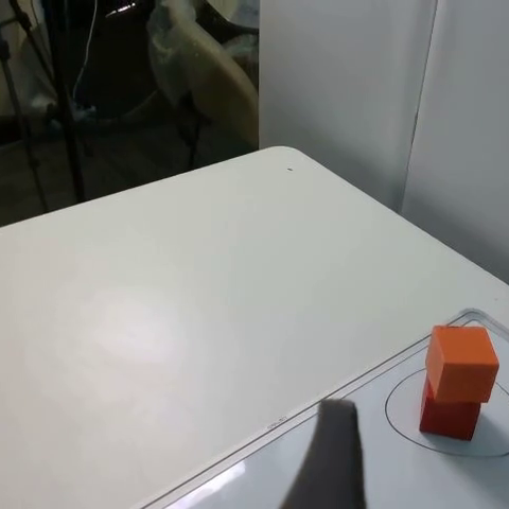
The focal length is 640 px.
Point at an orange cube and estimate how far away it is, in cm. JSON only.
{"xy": [461, 361], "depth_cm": 56.2}
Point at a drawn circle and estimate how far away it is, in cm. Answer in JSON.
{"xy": [499, 429], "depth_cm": 63.4}
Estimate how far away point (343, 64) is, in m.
1.006
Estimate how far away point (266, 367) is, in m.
0.690
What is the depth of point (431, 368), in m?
0.602
